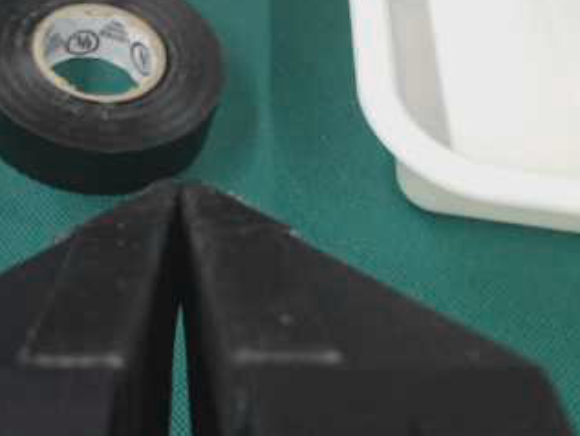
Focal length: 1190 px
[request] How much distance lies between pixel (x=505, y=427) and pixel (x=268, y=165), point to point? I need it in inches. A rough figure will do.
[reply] 10 in
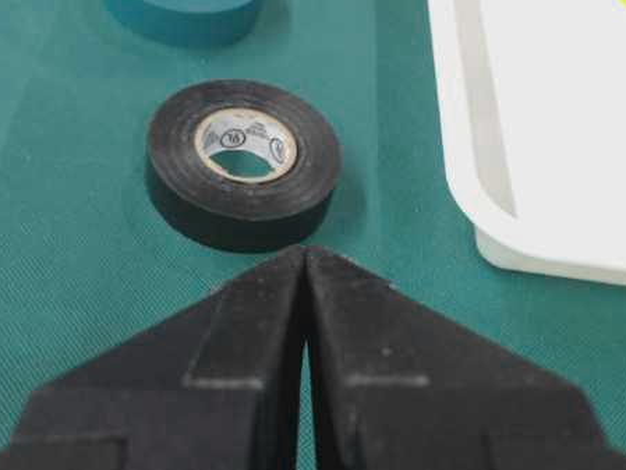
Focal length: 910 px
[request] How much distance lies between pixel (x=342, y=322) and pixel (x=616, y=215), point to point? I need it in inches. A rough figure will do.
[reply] 11 in
